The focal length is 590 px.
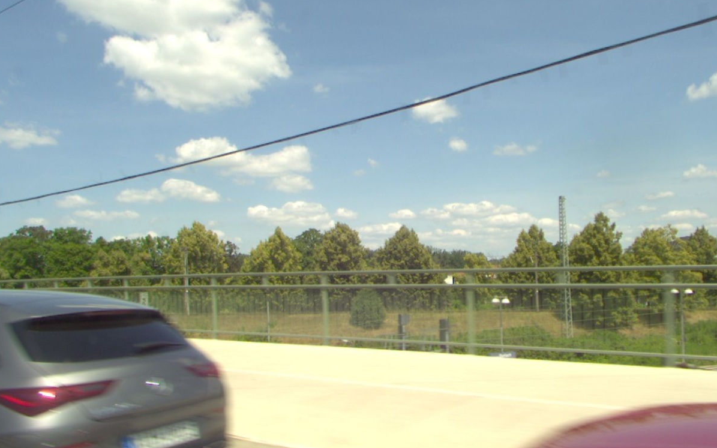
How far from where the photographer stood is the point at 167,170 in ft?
42.5

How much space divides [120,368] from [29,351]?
1.59 ft

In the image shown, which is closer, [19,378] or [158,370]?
[19,378]

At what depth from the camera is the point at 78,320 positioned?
3.74m

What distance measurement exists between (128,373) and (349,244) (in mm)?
73638

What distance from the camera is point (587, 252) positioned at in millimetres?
67251

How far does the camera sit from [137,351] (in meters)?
3.62

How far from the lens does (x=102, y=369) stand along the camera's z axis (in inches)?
131

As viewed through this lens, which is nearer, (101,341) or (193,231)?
(101,341)

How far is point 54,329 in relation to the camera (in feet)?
11.6

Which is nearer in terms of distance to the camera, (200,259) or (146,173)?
(146,173)

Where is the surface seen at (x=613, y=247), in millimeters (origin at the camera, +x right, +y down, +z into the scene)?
(28953, 2628, 66918)

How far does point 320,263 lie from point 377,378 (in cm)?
7211

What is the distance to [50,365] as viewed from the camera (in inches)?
128

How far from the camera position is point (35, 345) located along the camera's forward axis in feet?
11.1

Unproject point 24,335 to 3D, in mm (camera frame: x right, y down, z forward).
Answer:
(-1903, 612, 3313)

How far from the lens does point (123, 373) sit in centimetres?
340

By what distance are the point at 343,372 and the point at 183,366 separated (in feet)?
12.8

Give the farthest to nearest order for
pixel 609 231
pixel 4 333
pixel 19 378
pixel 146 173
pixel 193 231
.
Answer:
pixel 193 231
pixel 609 231
pixel 146 173
pixel 4 333
pixel 19 378

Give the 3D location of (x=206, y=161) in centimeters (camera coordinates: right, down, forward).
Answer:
(-313, -123, 1228)

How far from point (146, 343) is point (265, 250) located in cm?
7364

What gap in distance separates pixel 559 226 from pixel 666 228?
18.6 metres

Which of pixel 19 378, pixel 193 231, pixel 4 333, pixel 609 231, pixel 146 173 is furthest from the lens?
pixel 193 231
